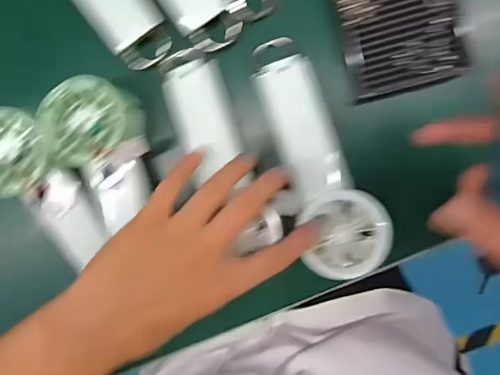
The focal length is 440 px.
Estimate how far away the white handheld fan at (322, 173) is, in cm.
34.2
